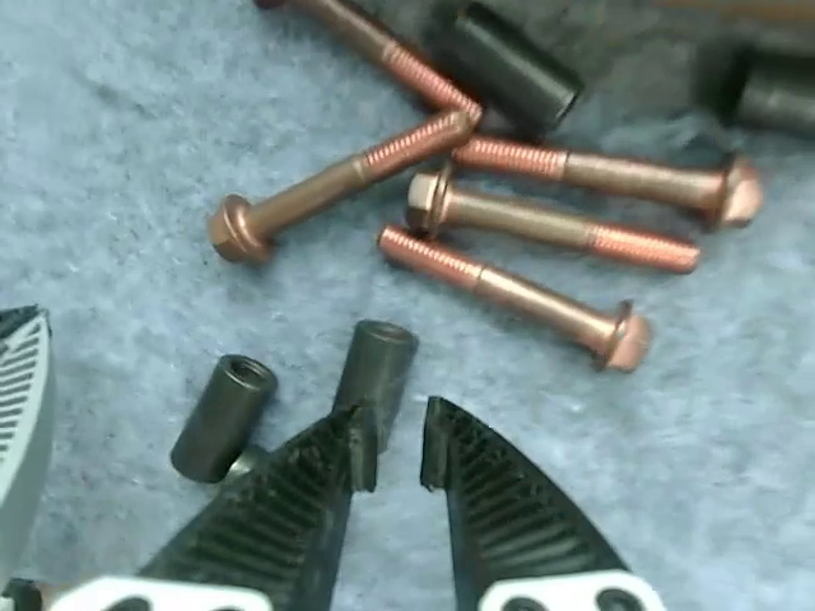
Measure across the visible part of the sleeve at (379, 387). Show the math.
Physical size ≈ 1.8 cm
Edges: (342, 376), (403, 394)
Size in the image = √((403 - 342)² + (394 - 376)²) = 64 px
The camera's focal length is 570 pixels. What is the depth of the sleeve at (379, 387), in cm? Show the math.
Distance from the camera = focal length × physical size / size in the image = 570 × 1.8 / 64 = 16.0 cm
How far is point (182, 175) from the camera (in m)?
0.169
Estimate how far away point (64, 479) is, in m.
0.188
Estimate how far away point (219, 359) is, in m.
0.174
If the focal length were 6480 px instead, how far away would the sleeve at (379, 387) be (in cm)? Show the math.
Distance from the camera = focal length × physical size / size in the image = 6480 × 1.8 / 64 = 182.2 cm
